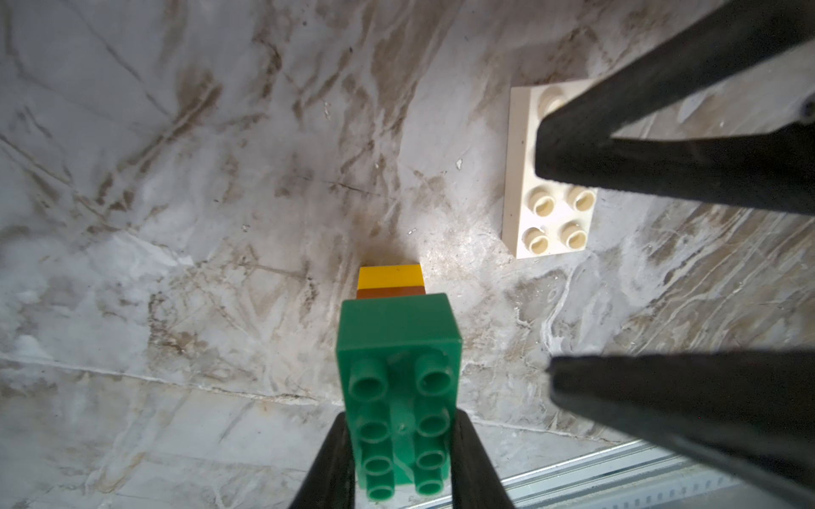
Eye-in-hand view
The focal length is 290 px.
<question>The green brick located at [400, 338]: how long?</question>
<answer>6.0 centimetres.</answer>
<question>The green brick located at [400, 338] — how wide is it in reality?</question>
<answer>2.9 centimetres.</answer>
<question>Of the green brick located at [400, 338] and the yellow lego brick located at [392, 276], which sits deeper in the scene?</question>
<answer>The yellow lego brick.</answer>
